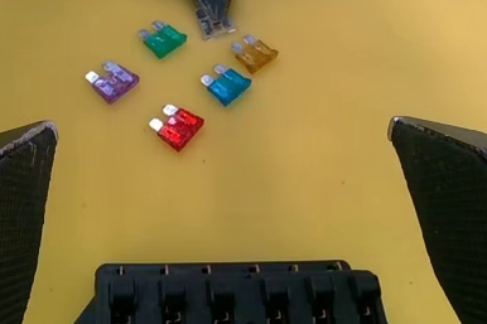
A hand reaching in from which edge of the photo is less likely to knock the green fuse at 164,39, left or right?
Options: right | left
right
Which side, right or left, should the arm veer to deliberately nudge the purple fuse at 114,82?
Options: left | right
left
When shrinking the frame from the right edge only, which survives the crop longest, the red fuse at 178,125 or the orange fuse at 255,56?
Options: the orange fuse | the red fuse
the red fuse
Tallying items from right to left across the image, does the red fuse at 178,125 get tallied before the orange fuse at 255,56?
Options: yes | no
no
